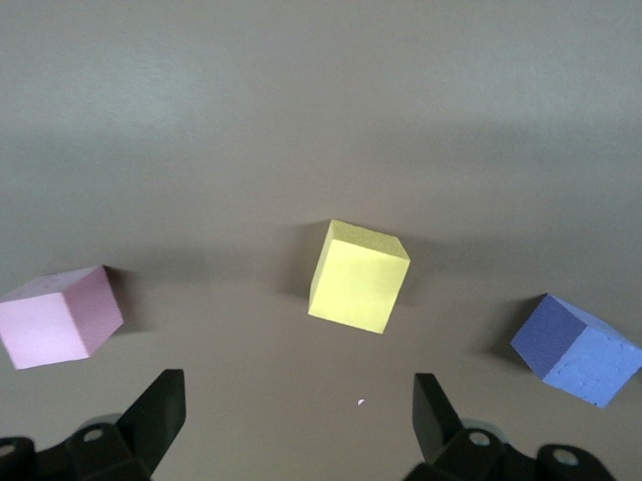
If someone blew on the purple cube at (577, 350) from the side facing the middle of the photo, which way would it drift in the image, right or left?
Right.
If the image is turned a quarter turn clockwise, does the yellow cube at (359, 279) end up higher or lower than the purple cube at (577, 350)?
Higher.
